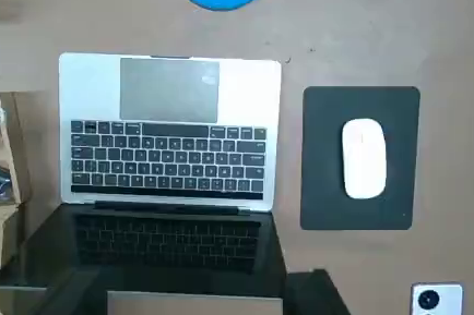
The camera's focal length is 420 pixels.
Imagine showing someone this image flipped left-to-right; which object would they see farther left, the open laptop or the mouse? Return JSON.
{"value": "the mouse"}
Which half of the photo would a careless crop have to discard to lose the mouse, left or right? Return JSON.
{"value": "right"}
